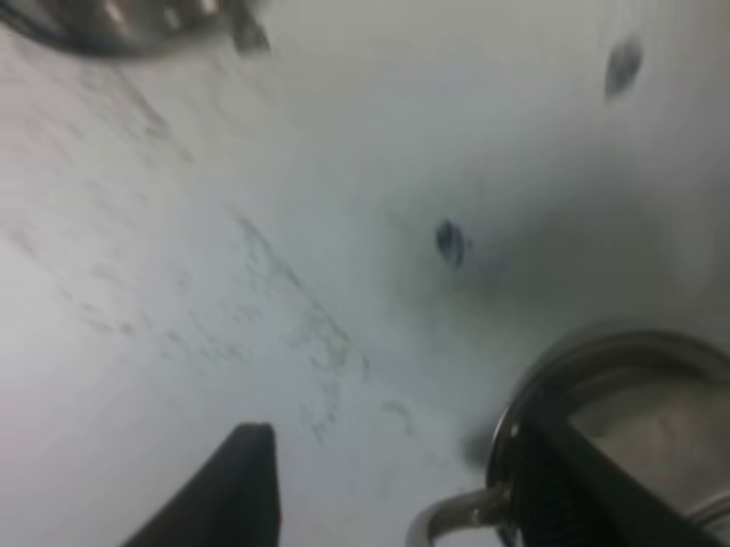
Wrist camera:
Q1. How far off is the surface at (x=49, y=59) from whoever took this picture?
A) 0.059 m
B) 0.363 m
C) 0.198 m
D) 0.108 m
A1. C

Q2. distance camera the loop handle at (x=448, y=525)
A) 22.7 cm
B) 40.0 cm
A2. A

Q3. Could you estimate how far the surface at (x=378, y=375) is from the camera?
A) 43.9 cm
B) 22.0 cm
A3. B

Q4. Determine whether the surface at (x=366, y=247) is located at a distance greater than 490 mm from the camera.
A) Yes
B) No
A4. B

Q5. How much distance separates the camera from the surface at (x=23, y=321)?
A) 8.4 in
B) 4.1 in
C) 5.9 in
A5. A

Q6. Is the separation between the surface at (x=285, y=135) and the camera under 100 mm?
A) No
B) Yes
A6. A

